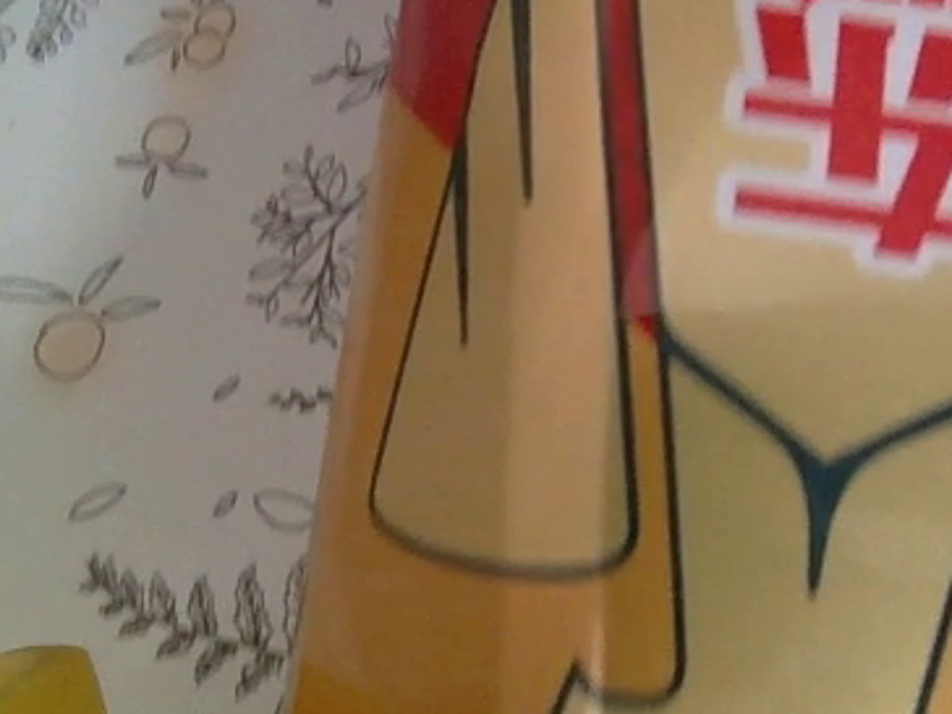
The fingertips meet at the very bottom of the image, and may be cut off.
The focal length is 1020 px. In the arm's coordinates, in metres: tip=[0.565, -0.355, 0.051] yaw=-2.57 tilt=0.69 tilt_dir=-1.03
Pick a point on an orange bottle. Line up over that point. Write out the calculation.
Orange bottle: pixel (759, 341)
Where the gripper would land: (577, 690)
Gap right in the image ~ 0.010 m
Gap up in the image ~ 0.023 m
Image right, in the arm's axes = (cos(yaw), sin(yaw)) = (cos(-2.57), sin(-2.57)) = (-0.841, -0.541)
Image up, in the arm's axes = (-sin(yaw), cos(yaw)) = (0.541, -0.841)
Move = gap right * image right + gap up * image up = 0.010 * (-0.841, -0.541) + 0.023 * (0.541, -0.841) = (0.004, -0.025) m
Target = tip + move = (0.565, -0.355) + (0.004, -0.025) = (0.569, -0.380) m
Distance to move = sqrt(0.004**2 + (-0.025)**2) = 0.025 m
Lined up before the move (within 0.02 m)? 0.025 >= 0.02, so no
